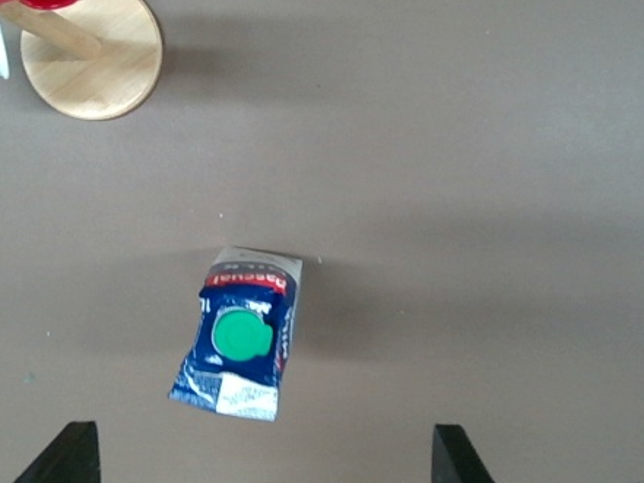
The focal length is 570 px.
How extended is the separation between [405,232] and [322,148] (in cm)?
11.3

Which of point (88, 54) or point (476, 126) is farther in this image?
point (476, 126)

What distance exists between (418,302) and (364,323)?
56mm

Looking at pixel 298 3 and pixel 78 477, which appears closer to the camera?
pixel 78 477

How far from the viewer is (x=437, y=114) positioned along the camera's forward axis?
530 millimetres

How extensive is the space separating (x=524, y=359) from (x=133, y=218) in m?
0.407

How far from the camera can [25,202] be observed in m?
0.527

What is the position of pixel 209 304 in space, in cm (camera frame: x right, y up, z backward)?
(-7.1, -3.9, -35.3)

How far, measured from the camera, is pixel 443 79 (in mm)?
526

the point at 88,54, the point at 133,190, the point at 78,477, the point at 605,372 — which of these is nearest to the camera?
the point at 78,477

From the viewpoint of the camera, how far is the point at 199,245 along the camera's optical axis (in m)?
0.539

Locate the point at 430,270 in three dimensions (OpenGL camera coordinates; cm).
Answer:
(10.4, -2.8, -55.1)

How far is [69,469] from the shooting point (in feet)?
0.424

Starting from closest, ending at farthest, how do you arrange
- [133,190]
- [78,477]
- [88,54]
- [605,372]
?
1. [78,477]
2. [88,54]
3. [133,190]
4. [605,372]

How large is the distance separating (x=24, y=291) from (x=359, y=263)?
0.328 m

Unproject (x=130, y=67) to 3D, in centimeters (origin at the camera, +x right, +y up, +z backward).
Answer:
(-17.2, 15.7, -50.2)

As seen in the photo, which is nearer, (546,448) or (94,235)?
(94,235)

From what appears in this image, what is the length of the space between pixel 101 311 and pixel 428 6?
422mm

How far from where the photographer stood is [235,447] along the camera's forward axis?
571mm

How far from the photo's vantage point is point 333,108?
20.69 inches

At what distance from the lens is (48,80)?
0.501 metres

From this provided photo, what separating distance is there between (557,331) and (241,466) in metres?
0.344

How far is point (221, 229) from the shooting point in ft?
1.764
